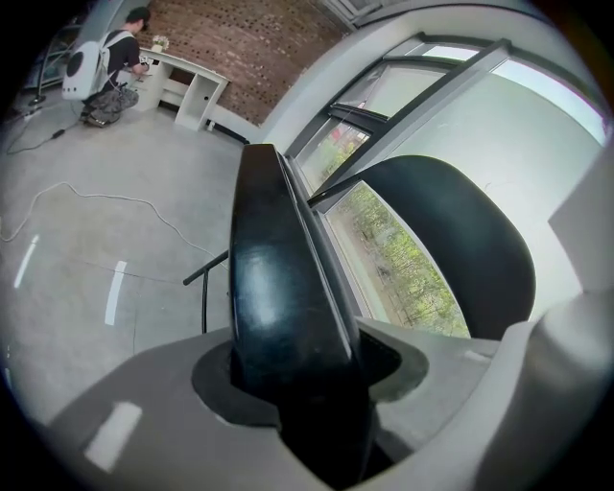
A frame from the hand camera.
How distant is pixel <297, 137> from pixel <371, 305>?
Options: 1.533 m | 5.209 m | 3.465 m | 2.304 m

1.533 m

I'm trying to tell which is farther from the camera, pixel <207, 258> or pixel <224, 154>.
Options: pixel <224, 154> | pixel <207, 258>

pixel <224, 154>

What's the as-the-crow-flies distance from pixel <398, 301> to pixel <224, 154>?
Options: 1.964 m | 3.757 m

1.964 m

